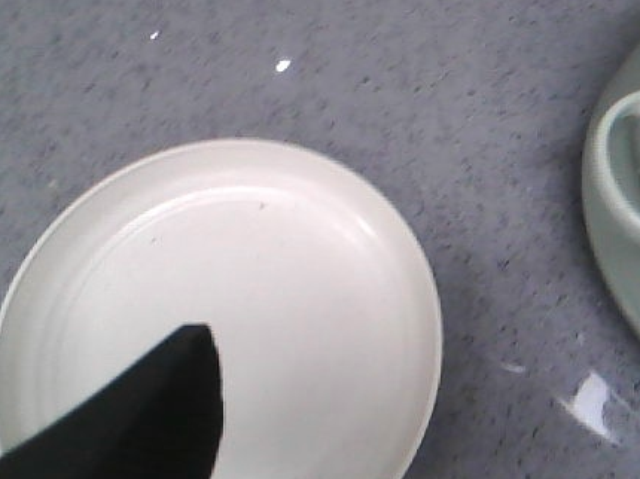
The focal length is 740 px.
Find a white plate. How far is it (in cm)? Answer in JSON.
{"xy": [256, 240], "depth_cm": 37.5}
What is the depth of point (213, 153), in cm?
37.4
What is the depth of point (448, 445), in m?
0.35
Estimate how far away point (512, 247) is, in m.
0.40
